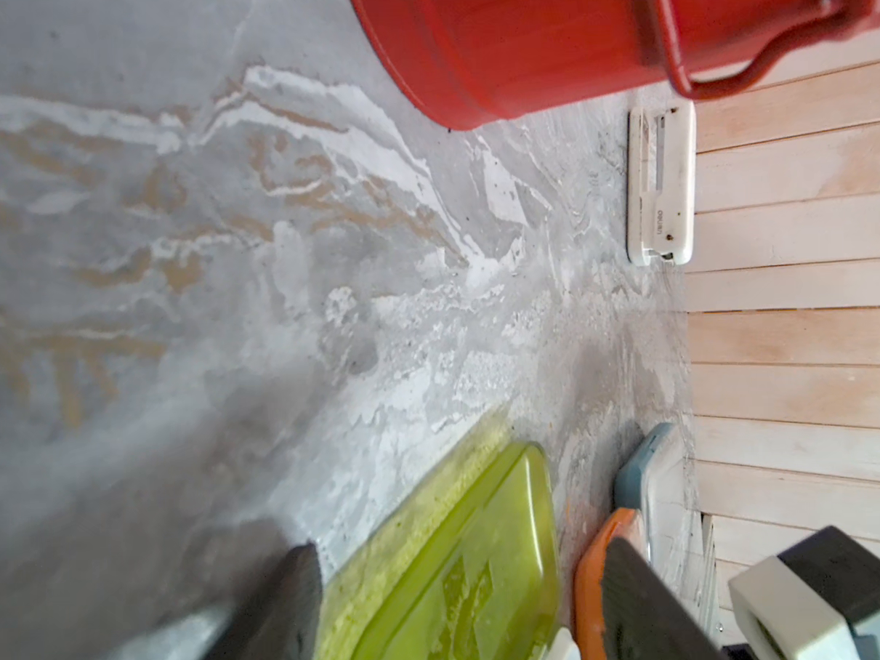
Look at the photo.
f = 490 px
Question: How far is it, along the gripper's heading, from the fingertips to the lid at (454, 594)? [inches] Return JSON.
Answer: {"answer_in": 1.0}

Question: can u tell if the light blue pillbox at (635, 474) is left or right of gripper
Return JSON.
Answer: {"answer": "right"}

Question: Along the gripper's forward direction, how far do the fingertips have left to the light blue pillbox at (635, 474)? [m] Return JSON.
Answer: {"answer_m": 0.134}

